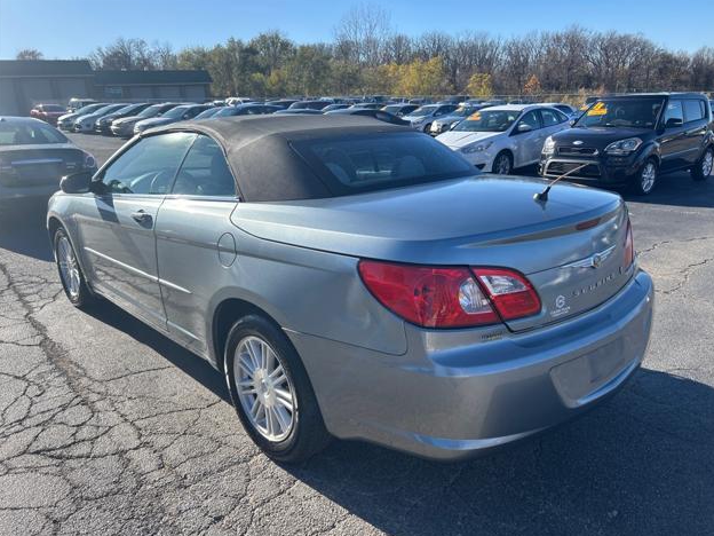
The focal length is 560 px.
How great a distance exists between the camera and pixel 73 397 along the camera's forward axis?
142 inches

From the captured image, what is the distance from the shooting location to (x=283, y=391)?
9.06 ft

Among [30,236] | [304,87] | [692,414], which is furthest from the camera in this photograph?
[304,87]

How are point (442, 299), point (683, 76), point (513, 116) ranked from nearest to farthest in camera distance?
point (442, 299) < point (513, 116) < point (683, 76)

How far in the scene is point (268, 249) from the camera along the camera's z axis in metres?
2.62

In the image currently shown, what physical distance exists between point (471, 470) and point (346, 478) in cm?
62

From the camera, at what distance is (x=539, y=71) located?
65055 mm

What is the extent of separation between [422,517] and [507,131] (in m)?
10.6

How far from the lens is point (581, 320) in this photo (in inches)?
95.3

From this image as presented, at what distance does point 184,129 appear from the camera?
369 cm

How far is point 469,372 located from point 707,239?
21.1ft

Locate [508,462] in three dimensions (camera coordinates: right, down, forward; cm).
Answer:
(76, 97, 281)

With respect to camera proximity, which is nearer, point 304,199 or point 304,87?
point 304,199

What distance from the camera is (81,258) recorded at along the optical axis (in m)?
4.72

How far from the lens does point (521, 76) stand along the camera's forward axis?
220 feet

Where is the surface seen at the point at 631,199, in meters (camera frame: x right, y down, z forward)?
(4.85, -1.20, 9.92)

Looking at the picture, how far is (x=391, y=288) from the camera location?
2.17 metres

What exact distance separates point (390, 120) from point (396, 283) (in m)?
2.79

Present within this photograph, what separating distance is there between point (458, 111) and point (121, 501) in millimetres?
23129

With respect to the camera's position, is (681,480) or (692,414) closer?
(681,480)

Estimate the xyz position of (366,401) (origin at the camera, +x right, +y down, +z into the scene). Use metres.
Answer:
(0.04, 0.55, 2.31)

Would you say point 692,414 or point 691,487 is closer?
point 691,487

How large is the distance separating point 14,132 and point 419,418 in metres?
9.19
